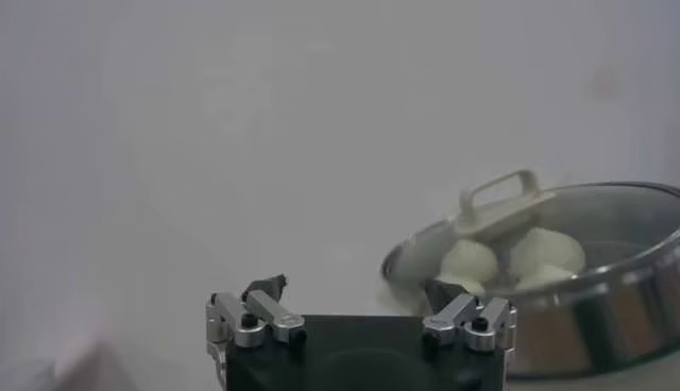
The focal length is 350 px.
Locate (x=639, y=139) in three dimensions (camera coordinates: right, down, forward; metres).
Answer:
(0.620, -0.119, 0.721)

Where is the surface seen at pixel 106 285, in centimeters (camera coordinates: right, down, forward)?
(-41.4, 15.5, 61.1)

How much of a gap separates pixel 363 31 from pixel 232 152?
1.095 feet

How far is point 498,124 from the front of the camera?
2.276 ft

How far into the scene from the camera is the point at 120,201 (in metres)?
0.607

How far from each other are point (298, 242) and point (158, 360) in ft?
1.077

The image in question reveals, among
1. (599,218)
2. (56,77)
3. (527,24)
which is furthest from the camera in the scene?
(527,24)

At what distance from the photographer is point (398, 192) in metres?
0.677

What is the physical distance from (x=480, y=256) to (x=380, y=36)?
1.474 feet

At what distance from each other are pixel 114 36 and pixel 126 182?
0.249 metres

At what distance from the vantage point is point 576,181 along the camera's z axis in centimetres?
71.7

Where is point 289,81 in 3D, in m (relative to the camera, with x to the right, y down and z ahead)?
(-0.095, -0.211, 0.638)

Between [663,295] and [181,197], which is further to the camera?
[181,197]

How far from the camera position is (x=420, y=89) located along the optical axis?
67.3cm

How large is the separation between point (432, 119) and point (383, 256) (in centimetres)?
28.3

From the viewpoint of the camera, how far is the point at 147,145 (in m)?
0.609

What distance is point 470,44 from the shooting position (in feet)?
2.224

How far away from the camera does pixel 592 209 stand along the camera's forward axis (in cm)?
40.9

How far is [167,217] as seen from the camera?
0.619 metres

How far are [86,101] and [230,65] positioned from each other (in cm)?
24.9

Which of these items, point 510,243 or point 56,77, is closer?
point 510,243

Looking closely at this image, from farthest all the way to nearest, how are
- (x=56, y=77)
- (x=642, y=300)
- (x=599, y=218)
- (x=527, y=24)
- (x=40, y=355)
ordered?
(x=527, y=24)
(x=56, y=77)
(x=40, y=355)
(x=599, y=218)
(x=642, y=300)

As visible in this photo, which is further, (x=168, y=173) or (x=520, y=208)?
(x=168, y=173)
